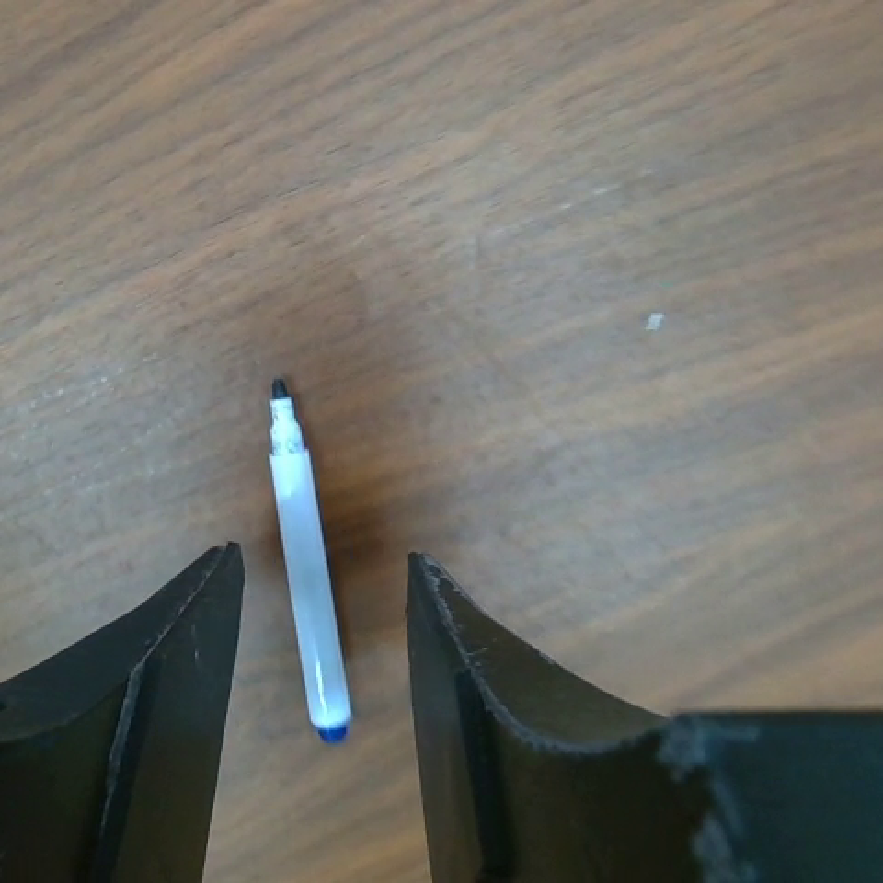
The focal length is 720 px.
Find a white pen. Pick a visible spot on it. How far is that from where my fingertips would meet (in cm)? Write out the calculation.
Where the fingertips would meet: pixel (321, 566), depth ≈ 14.8 cm
White pen: pixel (298, 514), depth ≈ 16.6 cm
Ahead = object depth - fingertip depth = 16.6 - 14.8 = 1.8 cm
Right of the fingertips ≈ -0.6 cm
Down from the fingertips ≈ -0.9 cm
Distance = sqrt(ahead^2 + right^2 + down^2) = sqrt(1.8^2 + (-0.6)^2 + (-0.9)^2) = 2.1 cm
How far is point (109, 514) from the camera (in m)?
0.171
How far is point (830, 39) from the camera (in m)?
0.154
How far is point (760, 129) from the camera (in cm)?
15.7
